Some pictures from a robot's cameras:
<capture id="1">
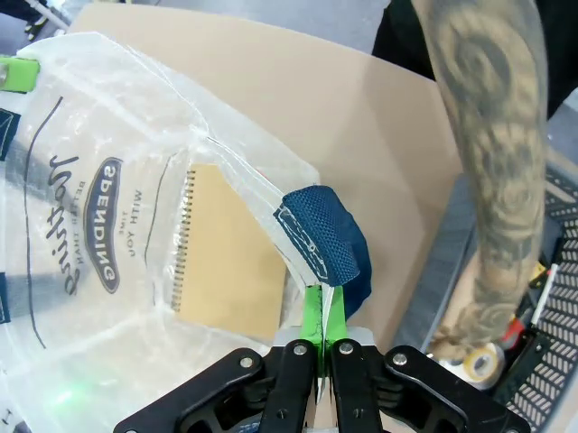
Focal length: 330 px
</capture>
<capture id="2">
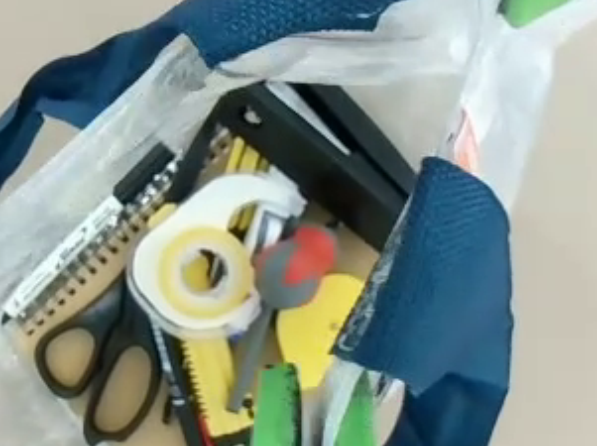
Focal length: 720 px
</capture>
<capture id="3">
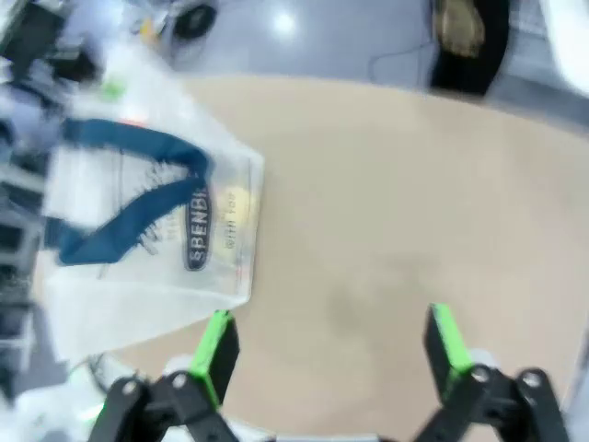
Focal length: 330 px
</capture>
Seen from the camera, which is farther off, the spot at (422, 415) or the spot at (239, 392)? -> the spot at (239, 392)
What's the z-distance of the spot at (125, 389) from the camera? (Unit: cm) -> 8.6 cm
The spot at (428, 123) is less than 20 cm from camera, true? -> no
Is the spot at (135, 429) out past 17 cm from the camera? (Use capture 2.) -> yes
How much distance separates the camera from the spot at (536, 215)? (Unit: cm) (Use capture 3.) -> 40.7 cm
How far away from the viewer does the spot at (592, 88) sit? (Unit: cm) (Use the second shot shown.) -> 39.3 cm
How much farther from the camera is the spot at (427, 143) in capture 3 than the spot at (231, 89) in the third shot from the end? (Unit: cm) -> 8.6 cm
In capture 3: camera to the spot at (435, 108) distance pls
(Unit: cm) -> 48.2 cm
